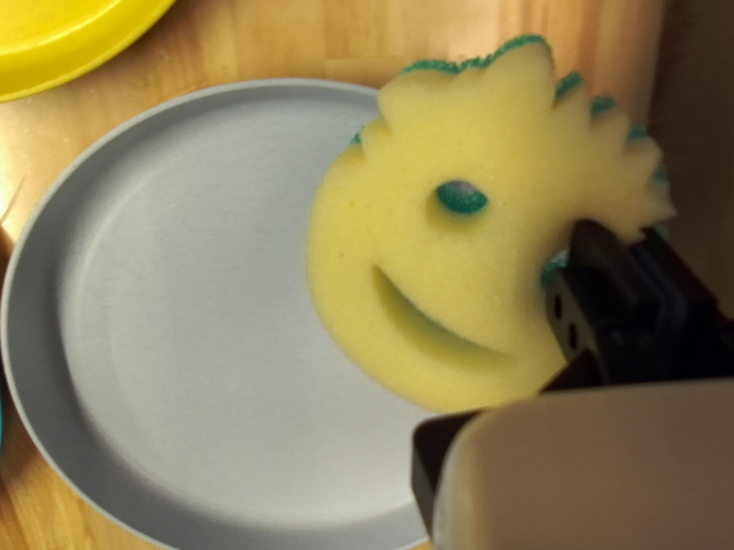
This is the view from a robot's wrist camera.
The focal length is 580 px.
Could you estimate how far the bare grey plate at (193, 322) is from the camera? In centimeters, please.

It's about 27 centimeters away.

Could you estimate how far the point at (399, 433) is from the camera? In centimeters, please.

It's about 31 centimeters away.

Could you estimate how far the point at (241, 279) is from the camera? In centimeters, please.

It's about 26 centimeters away.

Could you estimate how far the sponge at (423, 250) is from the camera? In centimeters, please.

It's about 15 centimeters away.

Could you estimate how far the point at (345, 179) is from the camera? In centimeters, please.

It's about 14 centimeters away.

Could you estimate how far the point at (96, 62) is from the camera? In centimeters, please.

It's about 20 centimeters away.

